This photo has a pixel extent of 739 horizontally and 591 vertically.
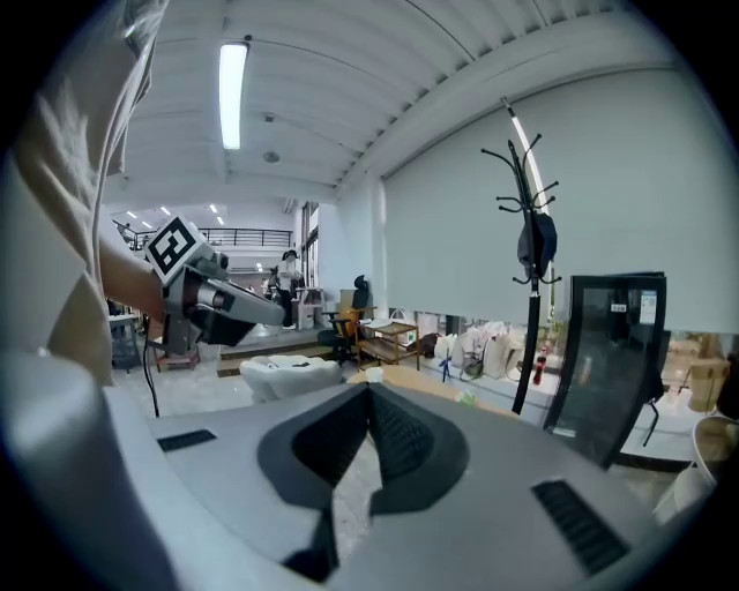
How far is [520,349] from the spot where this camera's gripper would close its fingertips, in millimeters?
1301

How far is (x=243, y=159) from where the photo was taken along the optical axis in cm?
173.6

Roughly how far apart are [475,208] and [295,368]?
1.95 meters

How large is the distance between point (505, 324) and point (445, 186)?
1355 millimetres

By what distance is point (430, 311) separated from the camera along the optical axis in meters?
1.70

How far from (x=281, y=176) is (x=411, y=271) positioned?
8.606 ft

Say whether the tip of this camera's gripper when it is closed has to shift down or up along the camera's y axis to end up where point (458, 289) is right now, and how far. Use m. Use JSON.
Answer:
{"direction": "up", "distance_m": 0.122}

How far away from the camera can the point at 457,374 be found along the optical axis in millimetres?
1218

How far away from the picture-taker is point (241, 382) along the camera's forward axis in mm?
1572

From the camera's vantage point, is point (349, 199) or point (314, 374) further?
point (349, 199)

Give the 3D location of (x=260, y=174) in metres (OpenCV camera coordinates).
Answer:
(-1.819, -1.975, 2.176)

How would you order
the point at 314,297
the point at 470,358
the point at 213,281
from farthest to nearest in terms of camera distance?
1. the point at 314,297
2. the point at 470,358
3. the point at 213,281

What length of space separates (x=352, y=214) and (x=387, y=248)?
88.6 cm

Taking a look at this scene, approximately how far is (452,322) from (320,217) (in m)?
3.66

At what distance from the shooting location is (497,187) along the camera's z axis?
104.8cm

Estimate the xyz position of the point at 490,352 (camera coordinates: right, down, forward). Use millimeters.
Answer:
(798, 380, 1030)

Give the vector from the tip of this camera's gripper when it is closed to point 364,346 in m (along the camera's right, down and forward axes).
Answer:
(-0.082, 0.451, 1.611)

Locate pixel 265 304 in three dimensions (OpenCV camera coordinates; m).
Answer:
(-0.132, 0.009, 0.193)

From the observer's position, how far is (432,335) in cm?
155.3

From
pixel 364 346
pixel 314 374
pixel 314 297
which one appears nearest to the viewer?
pixel 314 374

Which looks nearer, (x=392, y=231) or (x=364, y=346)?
(x=364, y=346)

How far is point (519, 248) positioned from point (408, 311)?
1.78m

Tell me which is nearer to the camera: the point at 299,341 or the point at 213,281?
the point at 213,281

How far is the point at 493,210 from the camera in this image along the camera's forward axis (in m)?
1.11

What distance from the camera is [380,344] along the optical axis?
1754mm

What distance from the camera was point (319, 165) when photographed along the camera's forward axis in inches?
87.24

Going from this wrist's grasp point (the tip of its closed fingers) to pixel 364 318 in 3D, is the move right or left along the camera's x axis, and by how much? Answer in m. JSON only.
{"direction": "left", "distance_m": 0.100}
